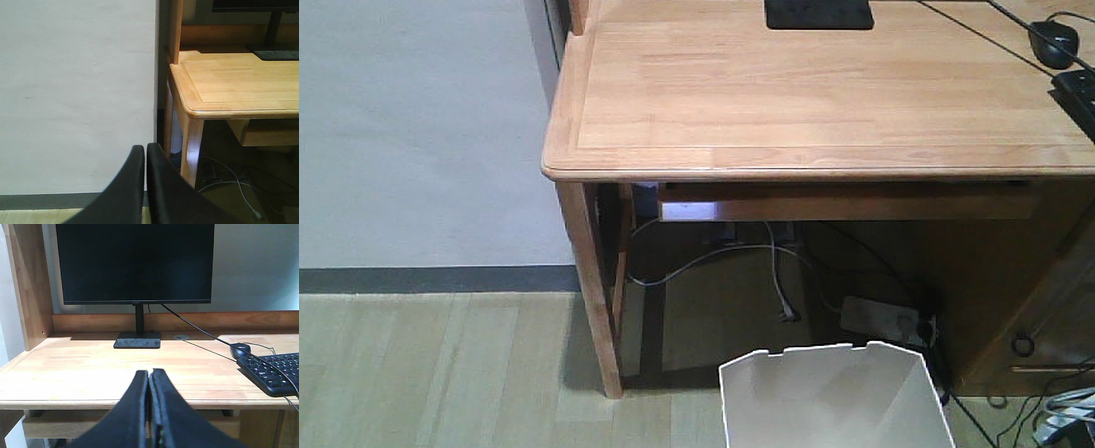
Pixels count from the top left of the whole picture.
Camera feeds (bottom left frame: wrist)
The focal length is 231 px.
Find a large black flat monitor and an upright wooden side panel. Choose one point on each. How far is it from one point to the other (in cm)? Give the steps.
Large black flat monitor: at (136, 261), depth ≈ 79.7 cm
Upright wooden side panel: at (26, 284), depth ≈ 79.9 cm
Gap in the image plane ≈ 38.4 cm
Depth gap = 79.9 - 79.7 = 0.2 cm
Total distance = √(gap in the image plane² + depth gap²) = √(38.4² + 0.2²) = 38.4 cm
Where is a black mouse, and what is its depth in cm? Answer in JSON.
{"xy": [241, 350], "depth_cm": 72.8}
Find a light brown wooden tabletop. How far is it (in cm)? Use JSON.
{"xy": [84, 369], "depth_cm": 68.5}
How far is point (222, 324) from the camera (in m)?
1.017
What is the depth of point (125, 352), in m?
0.806
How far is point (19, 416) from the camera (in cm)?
66.5
